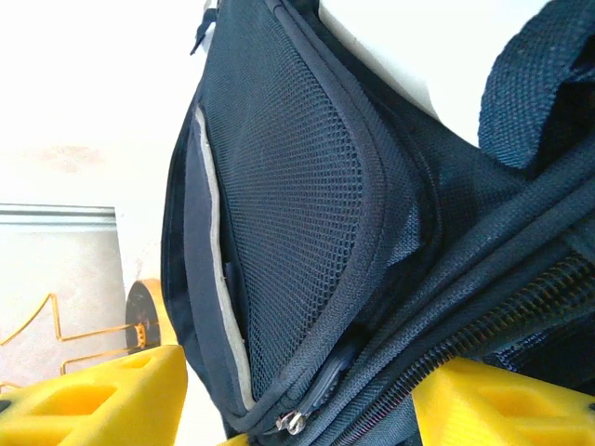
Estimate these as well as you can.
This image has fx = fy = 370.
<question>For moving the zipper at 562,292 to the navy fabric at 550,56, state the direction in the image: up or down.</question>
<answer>up</answer>
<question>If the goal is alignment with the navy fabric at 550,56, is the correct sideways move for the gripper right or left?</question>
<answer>right</answer>
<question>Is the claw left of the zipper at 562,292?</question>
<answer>yes</answer>
